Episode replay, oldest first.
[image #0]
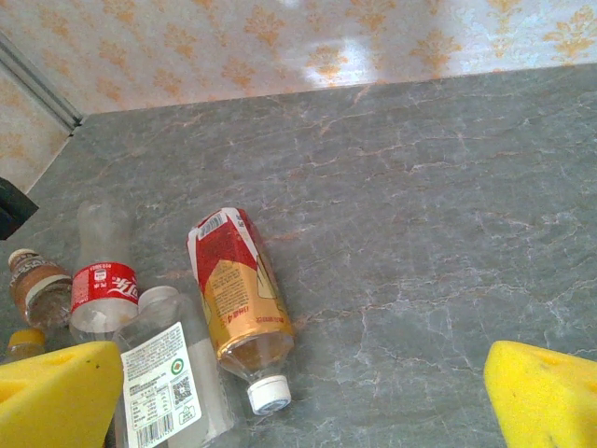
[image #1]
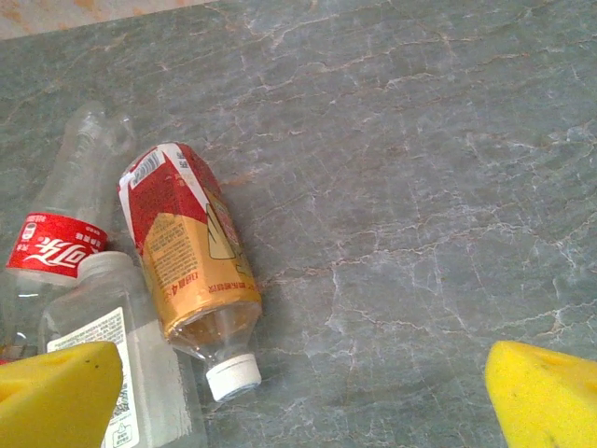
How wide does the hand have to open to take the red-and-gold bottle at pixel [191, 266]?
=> around 6.4 centimeters
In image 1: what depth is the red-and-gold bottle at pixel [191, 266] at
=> around 22.4 centimeters
